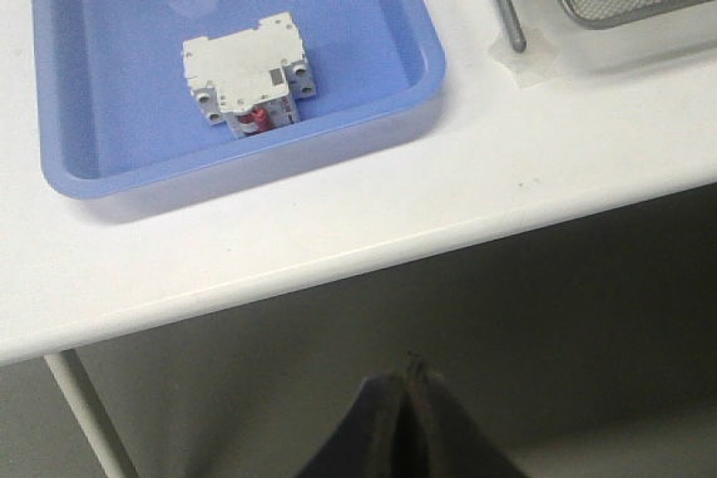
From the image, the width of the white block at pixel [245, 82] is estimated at 7.4 centimetres.
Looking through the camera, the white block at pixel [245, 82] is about 38.1 centimetres away.
